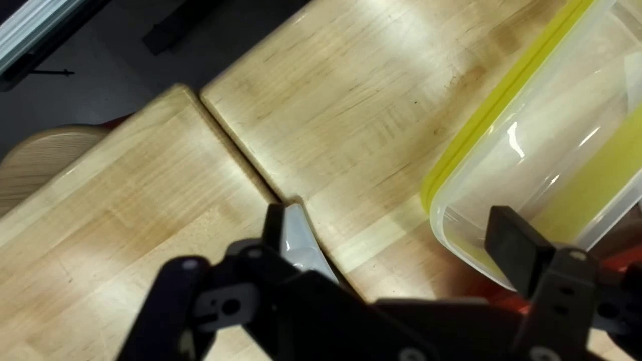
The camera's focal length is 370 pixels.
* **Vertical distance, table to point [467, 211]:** 16 mm
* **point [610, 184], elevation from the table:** 24 mm
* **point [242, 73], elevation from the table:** 0 mm
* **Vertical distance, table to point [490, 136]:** 65 mm
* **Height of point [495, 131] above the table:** 68 mm
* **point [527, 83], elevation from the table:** 59 mm
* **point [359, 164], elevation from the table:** 0 mm
